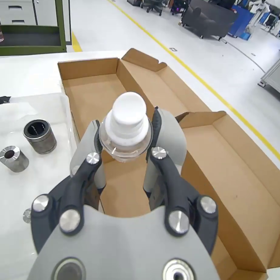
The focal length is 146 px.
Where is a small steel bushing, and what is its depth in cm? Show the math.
Position in the image: (14, 158)
Opposite edges: (3, 148), (24, 169)
Size in the image = √((24 − 3)² + (169 − 148)²) = 30 px
Physical size ≈ 5.9 cm
Distance = focal length × physical size ÷ size in the image = 146 × 5.9 ÷ 30 = 28.7 cm
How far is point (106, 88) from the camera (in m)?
0.507
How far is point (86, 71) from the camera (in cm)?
50.8
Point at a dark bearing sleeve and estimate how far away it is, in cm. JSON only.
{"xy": [40, 135], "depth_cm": 28.8}
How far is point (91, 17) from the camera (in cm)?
240.6
